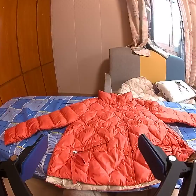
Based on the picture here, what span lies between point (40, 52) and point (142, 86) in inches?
53.97

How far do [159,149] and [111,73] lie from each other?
4.017 ft

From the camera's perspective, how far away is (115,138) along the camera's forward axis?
38.4 cm

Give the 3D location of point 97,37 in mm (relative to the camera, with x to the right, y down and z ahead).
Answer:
(5, -868, 1380)

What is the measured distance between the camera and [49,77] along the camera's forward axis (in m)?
1.57

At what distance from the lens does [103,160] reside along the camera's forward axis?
0.964 ft

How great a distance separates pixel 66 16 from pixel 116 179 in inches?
74.30

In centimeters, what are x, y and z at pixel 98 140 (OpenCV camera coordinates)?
(0.2, 15.8, 38.4)

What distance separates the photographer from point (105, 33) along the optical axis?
52.63 inches

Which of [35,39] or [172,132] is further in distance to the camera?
[35,39]

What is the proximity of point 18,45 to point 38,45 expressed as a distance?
374 millimetres

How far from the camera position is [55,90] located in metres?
1.81

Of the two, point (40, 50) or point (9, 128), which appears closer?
point (9, 128)

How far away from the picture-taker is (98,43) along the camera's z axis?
56.12 inches

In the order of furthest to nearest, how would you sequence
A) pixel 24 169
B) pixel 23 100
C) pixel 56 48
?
1. pixel 56 48
2. pixel 23 100
3. pixel 24 169

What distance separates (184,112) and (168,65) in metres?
0.85

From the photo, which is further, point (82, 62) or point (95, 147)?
point (82, 62)

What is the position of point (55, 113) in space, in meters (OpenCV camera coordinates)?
(-0.231, 0.084, 0.561)

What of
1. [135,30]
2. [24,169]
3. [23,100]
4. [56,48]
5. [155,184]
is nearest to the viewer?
[24,169]

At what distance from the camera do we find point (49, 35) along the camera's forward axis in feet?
4.53

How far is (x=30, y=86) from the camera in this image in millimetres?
1148

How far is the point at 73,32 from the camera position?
1390mm

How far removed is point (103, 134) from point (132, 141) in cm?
11.8
